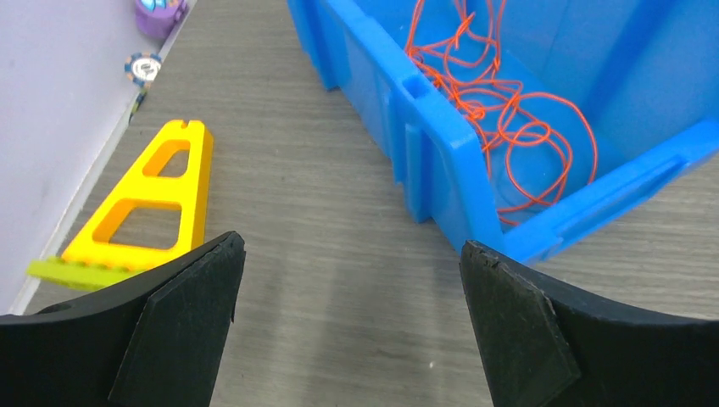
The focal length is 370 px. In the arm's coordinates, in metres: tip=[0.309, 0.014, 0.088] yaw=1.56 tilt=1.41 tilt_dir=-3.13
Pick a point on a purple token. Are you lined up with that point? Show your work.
Purple token: pixel (158, 21)
Where the gripper would land if lowered vertically: (371, 300)
Gap right in the image ≈ -0.219 m
Gap up in the image ≈ 0.299 m
Image right, in the arm's axes = (cos(yaw), sin(yaw)) = (cos(1.56), sin(1.56)) = (0.011, 1.000)
Image up, in the arm's axes = (-sin(yaw), cos(yaw)) = (-1.000, 0.011)
Move = gap right × image right + gap up × image up = -0.219 × (0.011, 1.000) + 0.299 × (-1.000, 0.011) = (-0.301, -0.216) m
New position = tip + move = (0.309, 0.014) + (-0.301, -0.216) = (0.008, -0.202) m
Length of the move = √((-0.301)² + (-0.216)²) = 0.370 m
Lined up (within 0.02 m)? 0.370 ≥ 0.02, so no
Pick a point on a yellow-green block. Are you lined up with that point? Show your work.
Yellow-green block: pixel (83, 277)
Where the gripper would land if lowered vertically: (371, 300)
Gap right in the image ≈ -0.167 m
Gap up in the image ≈ 0.011 m
Image right, in the arm's axes = (cos(yaw), sin(yaw)) = (cos(1.56), sin(1.56)) = (0.011, 1.000)
Image up, in the arm's axes = (-sin(yaw), cos(yaw)) = (-1.000, 0.011)
Move = gap right × image right + gap up × image up = -0.167 × (0.011, 1.000) + 0.011 × (-1.000, 0.011) = (-0.013, -0.167) m
New position = tip + move = (0.309, 0.014) + (-0.013, -0.167) = (0.296, -0.153) m
Length of the move = √((-0.013)² + (-0.167)²) = 0.168 m
Lined up (within 0.02 m)? 0.168 ≥ 0.02, so no
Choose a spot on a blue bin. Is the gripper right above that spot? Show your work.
Blue bin: pixel (620, 54)
Where the gripper would land if lowered vertically: (371, 300)
Gap right in the image ≈ 0.146 m
Gap up in the image ≈ 0.112 m
Image right, in the arm's axes = (cos(yaw), sin(yaw)) = (cos(1.56), sin(1.56)) = (0.011, 1.000)
Image up, in the arm's axes = (-sin(yaw), cos(yaw)) = (-1.000, 0.011)
Move = gap right × image right + gap up × image up = 0.146 × (0.011, 1.000) + 0.112 × (-1.000, 0.011) = (-0.110, 0.147) m
New position = tip + move = (0.309, 0.014) + (-0.110, 0.147) = (0.199, 0.161) m
Length of the move = √((-0.110)² + 0.147²) = 0.184 m
Lined up (within 0.02 m)? 0.184 ≥ 0.02, so no
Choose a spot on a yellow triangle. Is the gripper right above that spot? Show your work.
Yellow triangle: pixel (146, 190)
Where the gripper would land if lowered vertically: (371, 300)
Gap right in the image ≈ -0.156 m
Gap up in the image ≈ 0.078 m
Image right, in the arm's axes = (cos(yaw), sin(yaw)) = (cos(1.56), sin(1.56)) = (0.011, 1.000)
Image up, in the arm's axes = (-sin(yaw), cos(yaw)) = (-1.000, 0.011)
Move = gap right × image right + gap up × image up = -0.156 × (0.011, 1.000) + 0.078 × (-1.000, 0.011) = (-0.080, -0.155) m
New position = tip + move = (0.309, 0.014) + (-0.080, -0.155) = (0.229, -0.141) m
Length of the move = √((-0.080)² + (-0.155)²) = 0.174 m
Lined up (within 0.02 m)? 0.174 ≥ 0.02, so no
